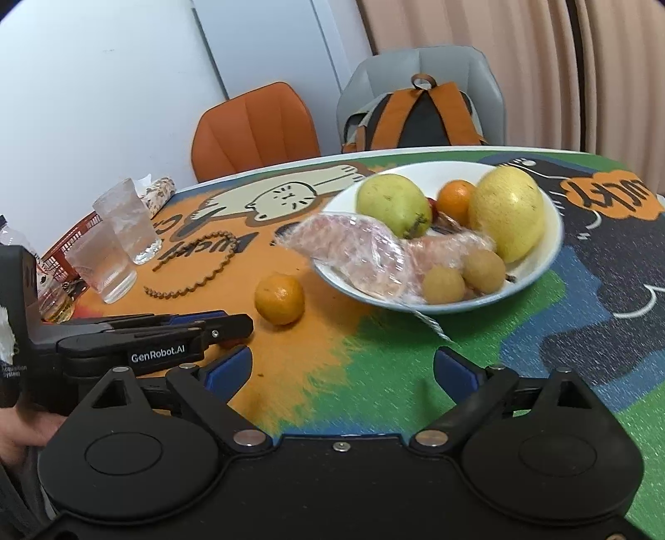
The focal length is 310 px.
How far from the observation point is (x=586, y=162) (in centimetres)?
31.2

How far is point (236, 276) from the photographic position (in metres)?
0.313

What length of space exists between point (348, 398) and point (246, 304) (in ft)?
0.463

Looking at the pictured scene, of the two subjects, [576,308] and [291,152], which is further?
[291,152]

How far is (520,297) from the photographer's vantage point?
0.198 metres

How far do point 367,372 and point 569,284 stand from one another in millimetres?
166

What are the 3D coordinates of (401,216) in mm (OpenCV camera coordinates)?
(44, -42, 221)

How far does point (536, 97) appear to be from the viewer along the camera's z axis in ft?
3.451

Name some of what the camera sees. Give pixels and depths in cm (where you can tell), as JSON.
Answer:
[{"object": "orange", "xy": [279, 298], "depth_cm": 22.2}, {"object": "bowl", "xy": [553, 249], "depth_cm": 16.7}, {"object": "red basket", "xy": [63, 247]}]

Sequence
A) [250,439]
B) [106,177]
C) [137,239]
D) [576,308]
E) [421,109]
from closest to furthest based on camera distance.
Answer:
[250,439]
[576,308]
[137,239]
[421,109]
[106,177]

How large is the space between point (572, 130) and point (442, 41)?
736 millimetres

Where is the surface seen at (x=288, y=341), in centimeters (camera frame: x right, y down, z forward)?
(-4.0, 5.1, 22.9)

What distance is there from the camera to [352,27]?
3.130 feet

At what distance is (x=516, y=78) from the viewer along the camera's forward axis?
3.372ft

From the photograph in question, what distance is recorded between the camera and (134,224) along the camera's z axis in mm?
384

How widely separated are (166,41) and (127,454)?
4.340ft

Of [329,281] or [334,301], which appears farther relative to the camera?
[334,301]

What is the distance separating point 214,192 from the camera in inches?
22.61
